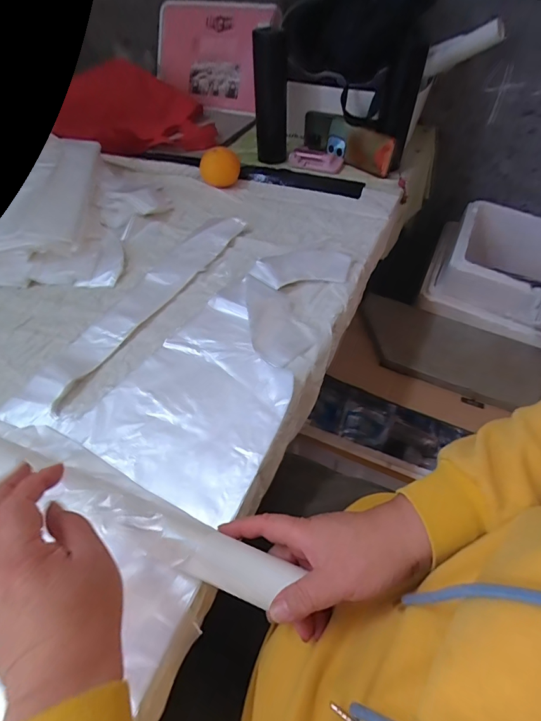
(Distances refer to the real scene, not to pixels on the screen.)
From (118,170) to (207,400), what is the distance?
604mm

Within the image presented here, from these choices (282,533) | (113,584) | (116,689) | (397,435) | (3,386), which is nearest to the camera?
(116,689)

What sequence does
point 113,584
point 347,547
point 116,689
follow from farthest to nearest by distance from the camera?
point 347,547 > point 113,584 > point 116,689

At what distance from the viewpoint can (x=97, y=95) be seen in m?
0.809

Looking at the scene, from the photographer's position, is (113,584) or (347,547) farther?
(347,547)

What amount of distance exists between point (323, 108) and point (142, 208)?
409 mm

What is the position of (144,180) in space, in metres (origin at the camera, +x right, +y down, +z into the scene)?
(-0.230, -0.330, 0.728)

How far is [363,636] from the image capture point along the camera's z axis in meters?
0.299

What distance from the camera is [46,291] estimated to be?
0.584 meters

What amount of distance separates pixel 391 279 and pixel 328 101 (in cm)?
69.7

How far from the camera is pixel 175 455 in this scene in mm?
421

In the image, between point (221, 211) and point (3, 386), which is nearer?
point (3, 386)

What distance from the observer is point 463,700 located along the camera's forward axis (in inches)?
7.18

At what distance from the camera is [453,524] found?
0.995 ft

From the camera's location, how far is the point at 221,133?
0.998 meters

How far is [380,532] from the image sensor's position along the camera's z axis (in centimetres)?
30.0

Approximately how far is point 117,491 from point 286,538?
0.527 feet

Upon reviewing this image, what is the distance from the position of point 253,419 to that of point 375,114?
25.23 inches

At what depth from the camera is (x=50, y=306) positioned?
1.857 feet

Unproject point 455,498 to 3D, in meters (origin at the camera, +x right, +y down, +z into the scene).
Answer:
(0.142, 0.107, 0.307)

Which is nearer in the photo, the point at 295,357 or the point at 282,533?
the point at 282,533

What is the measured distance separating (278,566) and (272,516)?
0.129ft

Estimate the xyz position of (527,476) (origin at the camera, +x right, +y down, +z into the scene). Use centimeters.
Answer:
(19.4, 8.8, 30.1)
